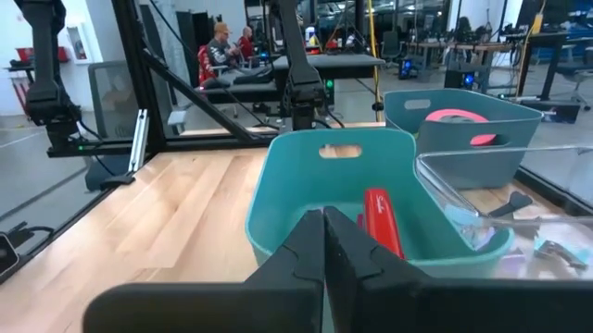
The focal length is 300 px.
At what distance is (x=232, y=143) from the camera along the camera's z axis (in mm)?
722

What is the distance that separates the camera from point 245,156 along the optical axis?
2.208ft

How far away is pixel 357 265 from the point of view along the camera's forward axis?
0.215 feet

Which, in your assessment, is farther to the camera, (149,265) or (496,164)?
(496,164)

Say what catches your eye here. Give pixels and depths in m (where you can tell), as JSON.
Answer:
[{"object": "pinkish-red tape roll", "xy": [454, 117]}, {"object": "red stapler", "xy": [380, 222], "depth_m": 0.312}]

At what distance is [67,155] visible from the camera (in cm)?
73.6

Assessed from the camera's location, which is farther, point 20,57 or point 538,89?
point 20,57

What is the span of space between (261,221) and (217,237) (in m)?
0.141

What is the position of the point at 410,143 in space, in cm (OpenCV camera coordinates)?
(15.2, -3.2, 38.6)

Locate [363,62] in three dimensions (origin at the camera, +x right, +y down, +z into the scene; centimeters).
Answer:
(26.7, -40.2, 113.5)

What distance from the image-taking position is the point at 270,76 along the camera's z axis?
1.259 metres

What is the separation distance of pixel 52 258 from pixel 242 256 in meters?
0.246

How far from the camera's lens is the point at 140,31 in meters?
0.628

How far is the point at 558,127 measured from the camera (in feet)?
10.567

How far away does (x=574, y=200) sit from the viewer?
409 millimetres

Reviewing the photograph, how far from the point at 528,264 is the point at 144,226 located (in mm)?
484

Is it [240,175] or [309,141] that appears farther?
[240,175]

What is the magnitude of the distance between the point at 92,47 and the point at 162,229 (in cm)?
543.9
